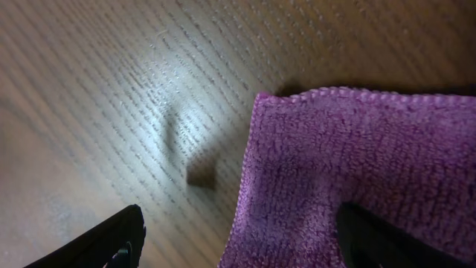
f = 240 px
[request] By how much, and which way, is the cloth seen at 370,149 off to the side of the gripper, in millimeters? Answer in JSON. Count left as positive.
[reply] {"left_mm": -47}
